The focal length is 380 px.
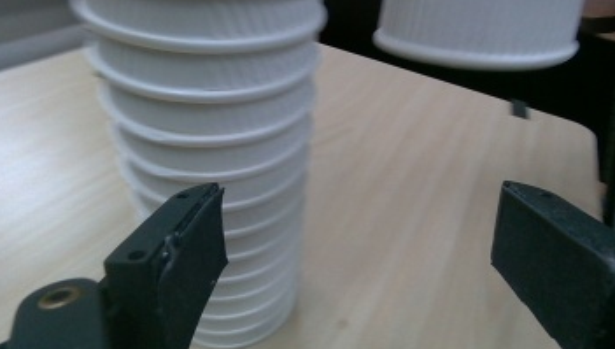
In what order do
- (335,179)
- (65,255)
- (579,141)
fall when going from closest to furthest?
1. (65,255)
2. (335,179)
3. (579,141)

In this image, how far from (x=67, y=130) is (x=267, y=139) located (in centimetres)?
30.0

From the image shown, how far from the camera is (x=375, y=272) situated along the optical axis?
10.04 inches

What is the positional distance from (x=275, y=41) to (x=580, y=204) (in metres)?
0.346

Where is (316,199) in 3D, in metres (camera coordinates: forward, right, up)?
(0.308, 0.007, -0.020)

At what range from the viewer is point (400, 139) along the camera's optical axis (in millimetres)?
389

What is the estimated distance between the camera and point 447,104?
460 mm

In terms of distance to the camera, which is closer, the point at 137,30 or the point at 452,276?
the point at 137,30

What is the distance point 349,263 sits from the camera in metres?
0.259

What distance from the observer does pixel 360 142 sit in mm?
376

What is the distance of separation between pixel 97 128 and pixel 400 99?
1.072 feet

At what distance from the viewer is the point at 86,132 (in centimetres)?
35.1

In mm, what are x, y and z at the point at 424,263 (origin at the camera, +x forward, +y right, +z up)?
(264, 83, -63)

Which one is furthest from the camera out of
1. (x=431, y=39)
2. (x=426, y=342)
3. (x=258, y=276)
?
(x=426, y=342)

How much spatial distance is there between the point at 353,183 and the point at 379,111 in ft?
0.451

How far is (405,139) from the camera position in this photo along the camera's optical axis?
39.0cm

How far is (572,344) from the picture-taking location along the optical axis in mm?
70

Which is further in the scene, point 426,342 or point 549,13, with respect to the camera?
point 426,342

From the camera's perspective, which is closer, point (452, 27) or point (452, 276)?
point (452, 27)

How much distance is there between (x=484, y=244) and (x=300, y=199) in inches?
7.10

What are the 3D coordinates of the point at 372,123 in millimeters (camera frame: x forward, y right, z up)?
(407, 70, 54)

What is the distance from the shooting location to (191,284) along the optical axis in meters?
0.079

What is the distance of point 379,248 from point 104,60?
210 mm
